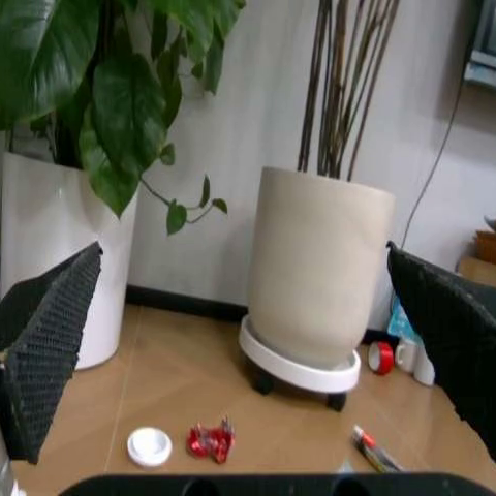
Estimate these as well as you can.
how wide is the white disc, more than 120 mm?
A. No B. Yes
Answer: A
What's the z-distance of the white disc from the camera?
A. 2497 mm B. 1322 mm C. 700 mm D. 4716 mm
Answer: C
